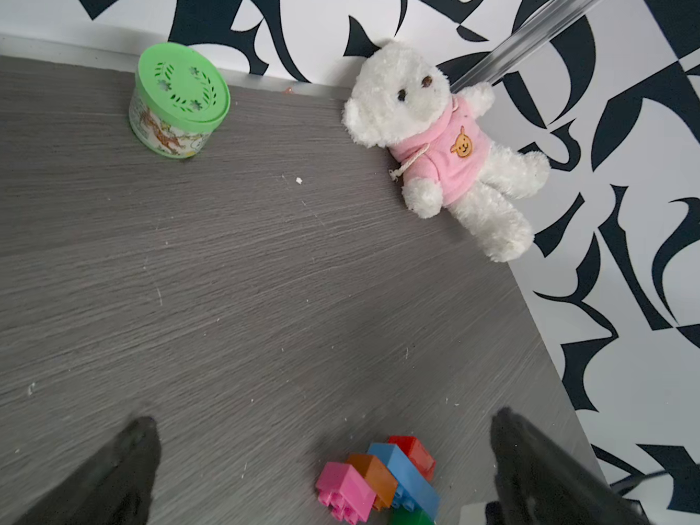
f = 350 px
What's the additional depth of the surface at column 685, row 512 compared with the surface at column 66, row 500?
about 547 millimetres
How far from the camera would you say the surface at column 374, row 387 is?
about 354 millimetres
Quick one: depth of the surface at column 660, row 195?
about 536 millimetres
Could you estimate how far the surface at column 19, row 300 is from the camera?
about 194 millimetres
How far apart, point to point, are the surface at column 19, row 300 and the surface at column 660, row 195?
about 732 millimetres
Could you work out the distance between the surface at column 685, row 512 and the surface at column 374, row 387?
about 605 millimetres
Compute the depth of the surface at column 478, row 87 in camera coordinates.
about 504 millimetres
